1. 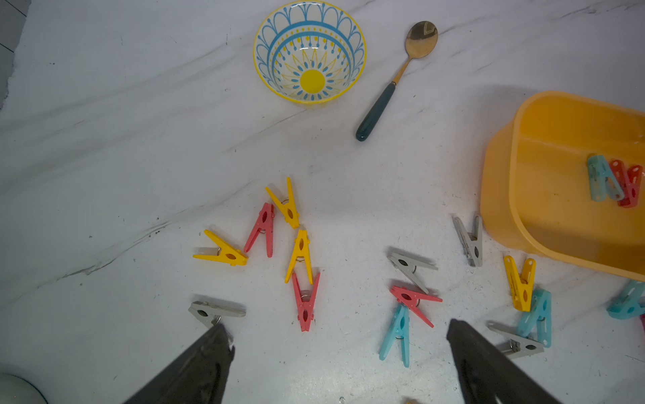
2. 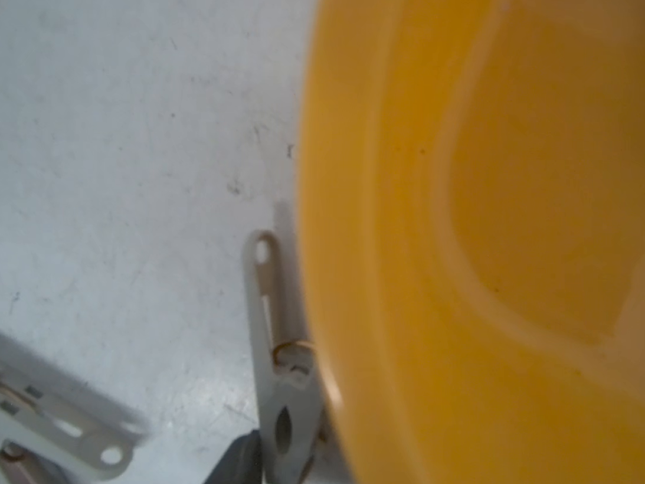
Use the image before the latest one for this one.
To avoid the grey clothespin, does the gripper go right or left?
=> Left.
